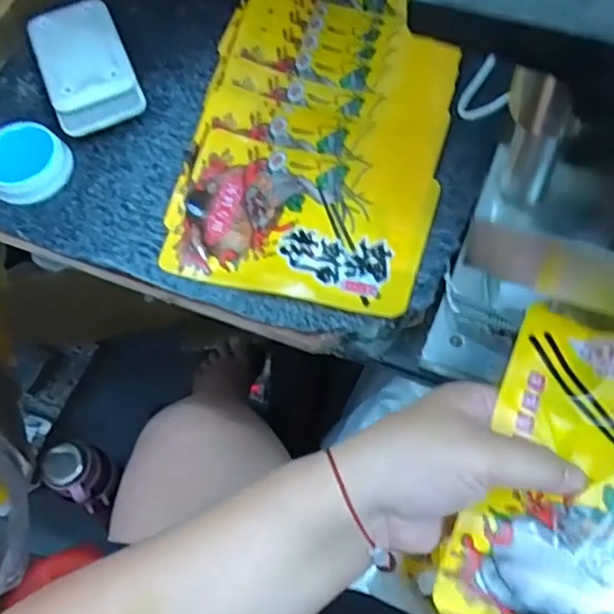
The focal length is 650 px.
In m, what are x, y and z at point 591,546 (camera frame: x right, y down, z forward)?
(0.143, 0.120, 0.314)

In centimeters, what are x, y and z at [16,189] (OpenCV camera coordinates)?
(-21.0, -8.5, 48.4)

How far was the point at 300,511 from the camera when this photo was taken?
0.30 meters

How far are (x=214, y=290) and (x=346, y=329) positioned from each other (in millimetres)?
95

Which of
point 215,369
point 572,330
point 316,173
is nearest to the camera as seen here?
point 572,330

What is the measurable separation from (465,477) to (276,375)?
1.270ft

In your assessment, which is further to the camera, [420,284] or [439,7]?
[420,284]

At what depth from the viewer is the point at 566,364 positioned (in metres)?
0.35

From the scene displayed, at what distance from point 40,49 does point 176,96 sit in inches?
4.28

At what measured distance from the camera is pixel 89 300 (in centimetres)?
112.9

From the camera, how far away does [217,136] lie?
48.8 cm

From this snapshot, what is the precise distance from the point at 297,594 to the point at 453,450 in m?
0.10

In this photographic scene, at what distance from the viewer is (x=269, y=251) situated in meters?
0.45

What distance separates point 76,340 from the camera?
44.72 inches

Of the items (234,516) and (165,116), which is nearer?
(234,516)

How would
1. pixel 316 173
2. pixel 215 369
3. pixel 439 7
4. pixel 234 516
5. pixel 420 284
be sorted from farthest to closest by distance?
1. pixel 215 369
2. pixel 316 173
3. pixel 420 284
4. pixel 234 516
5. pixel 439 7

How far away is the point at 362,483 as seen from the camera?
1.001ft

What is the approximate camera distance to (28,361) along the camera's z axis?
1093 millimetres

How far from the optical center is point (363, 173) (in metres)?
0.47

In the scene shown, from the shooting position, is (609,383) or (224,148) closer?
(609,383)

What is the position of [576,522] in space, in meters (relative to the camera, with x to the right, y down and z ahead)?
(0.137, 0.109, 0.319)

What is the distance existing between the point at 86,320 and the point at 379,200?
31.71 inches

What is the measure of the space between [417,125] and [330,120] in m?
0.07
